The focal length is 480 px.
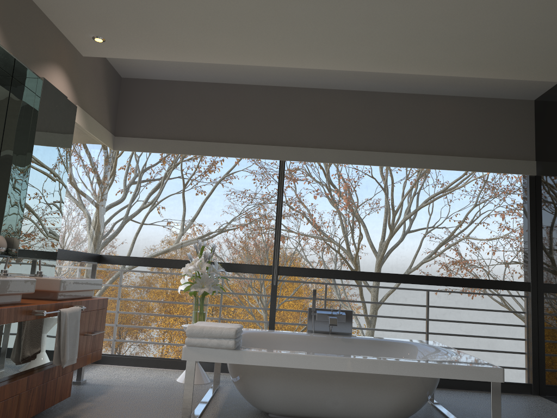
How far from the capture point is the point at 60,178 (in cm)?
396

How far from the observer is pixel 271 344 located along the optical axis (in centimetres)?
403

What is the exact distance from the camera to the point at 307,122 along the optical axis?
5.13m

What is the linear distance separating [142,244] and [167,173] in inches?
447

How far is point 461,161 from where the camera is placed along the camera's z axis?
5.02m

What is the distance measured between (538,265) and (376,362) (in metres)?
2.80

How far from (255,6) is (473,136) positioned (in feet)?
9.49

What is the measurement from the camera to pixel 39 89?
11.7 ft

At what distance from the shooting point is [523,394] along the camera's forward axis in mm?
4666

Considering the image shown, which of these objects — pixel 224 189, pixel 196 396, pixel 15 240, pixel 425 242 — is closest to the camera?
pixel 15 240

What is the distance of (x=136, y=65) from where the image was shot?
490 cm

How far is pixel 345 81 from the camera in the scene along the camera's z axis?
498cm

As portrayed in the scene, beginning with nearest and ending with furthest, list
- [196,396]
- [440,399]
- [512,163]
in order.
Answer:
1. [196,396]
2. [440,399]
3. [512,163]

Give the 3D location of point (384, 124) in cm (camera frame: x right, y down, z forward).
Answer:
(112, -84, 511)

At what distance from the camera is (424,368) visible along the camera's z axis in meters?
2.92

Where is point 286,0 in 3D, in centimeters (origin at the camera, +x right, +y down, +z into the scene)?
(6, -136, 322)

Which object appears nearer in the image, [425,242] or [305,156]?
[305,156]

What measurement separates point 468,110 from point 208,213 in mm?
3781

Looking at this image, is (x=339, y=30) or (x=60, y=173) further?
(x=60, y=173)

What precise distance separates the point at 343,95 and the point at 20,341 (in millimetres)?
3788

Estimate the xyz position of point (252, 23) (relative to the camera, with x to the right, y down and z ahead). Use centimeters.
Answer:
(-19, -132, 354)

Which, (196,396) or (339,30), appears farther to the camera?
(196,396)

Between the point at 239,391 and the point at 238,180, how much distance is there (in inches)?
165
